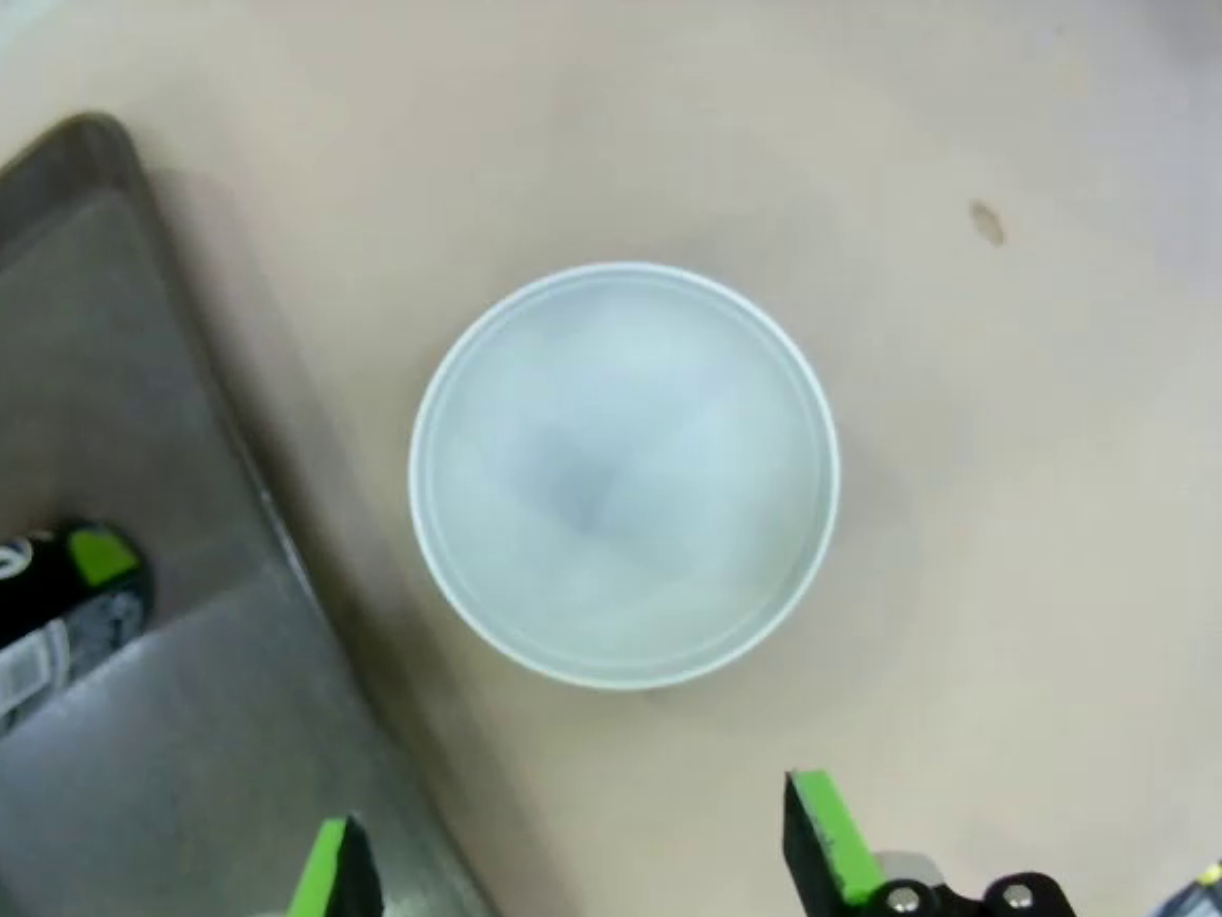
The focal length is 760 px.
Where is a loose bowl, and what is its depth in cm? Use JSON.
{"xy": [626, 473], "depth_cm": 23.8}
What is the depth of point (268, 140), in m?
0.224
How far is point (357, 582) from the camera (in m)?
0.250
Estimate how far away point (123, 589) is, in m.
0.229
